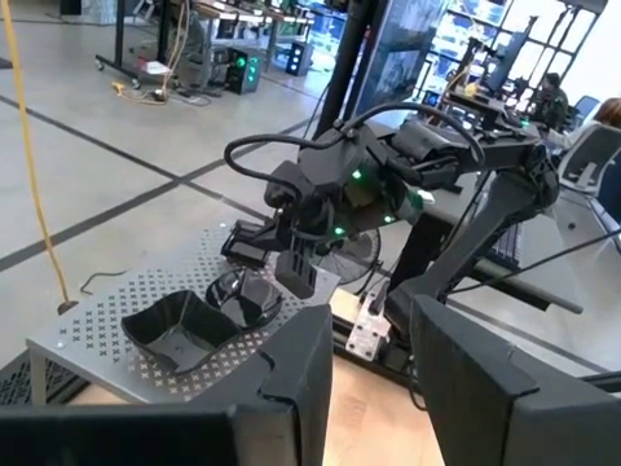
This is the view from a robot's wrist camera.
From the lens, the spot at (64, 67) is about 4.07 m away.
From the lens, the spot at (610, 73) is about 4.22 m away.
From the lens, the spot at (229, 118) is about 4.27 m away.
